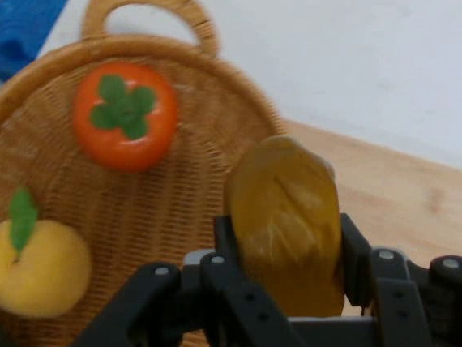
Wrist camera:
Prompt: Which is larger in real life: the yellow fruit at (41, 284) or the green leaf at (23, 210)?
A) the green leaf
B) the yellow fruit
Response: B

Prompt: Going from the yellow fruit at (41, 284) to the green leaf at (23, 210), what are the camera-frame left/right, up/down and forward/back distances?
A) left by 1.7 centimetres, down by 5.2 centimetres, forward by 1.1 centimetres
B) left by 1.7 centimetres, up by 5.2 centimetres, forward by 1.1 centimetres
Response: B

